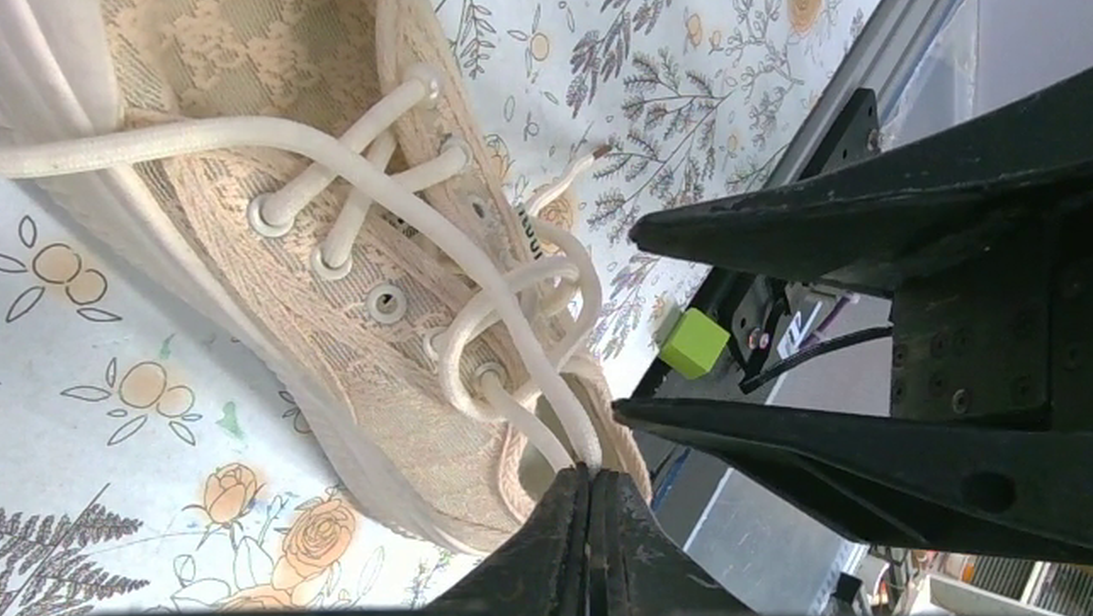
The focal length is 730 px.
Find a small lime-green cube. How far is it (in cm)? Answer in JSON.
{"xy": [694, 344], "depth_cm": 38.2}
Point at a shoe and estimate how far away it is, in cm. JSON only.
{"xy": [174, 89], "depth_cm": 14.8}
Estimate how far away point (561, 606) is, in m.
0.08
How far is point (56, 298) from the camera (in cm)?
17.3
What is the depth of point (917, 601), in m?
1.02
